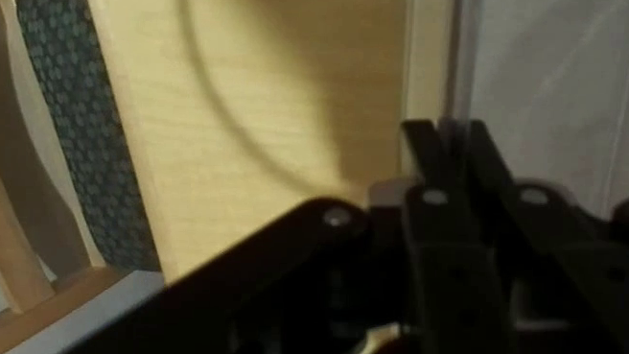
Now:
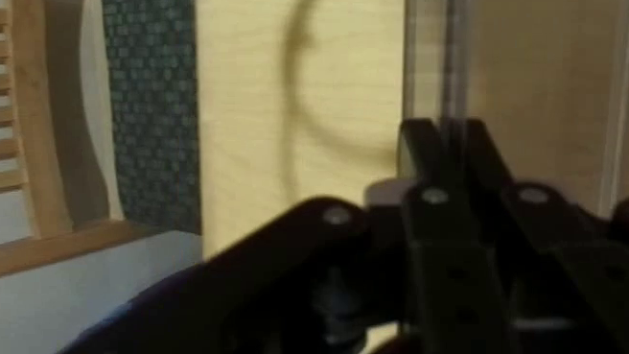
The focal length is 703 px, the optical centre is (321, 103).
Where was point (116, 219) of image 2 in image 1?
[98, 266]
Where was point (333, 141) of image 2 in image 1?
hidden
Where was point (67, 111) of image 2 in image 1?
[17, 166]
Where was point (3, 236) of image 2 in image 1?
out of view
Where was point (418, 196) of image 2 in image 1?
on the gripper
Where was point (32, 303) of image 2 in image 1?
out of view
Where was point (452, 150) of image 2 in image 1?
on the gripper
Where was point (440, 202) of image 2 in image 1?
on the gripper
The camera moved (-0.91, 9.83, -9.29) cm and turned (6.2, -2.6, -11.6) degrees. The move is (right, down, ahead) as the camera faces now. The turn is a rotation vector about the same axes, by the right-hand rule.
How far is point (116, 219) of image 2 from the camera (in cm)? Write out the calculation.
Match in image 1: (98, 266)
Lens distortion: small
Without the rotation = (98, 266) rotated by (-6.2, 2.6, 11.6) degrees = (91, 299)
Shift in y = 299 − 219 = 80 px
Pixels from centre = 299 − 103 = 196 px
Depth = (focal length × move down − pixels from centre × move ahead) / shift = (703 × 9.83 − 196 × (-9.29)) / 80 = (6910.49 − (-1820.84)) / 80 = 8731.33 / 80 = 109.1 cm
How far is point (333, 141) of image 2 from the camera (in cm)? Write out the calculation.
Match in image 1: hidden, so can't triangulate
Estimated depth ≈ 40.7 cm
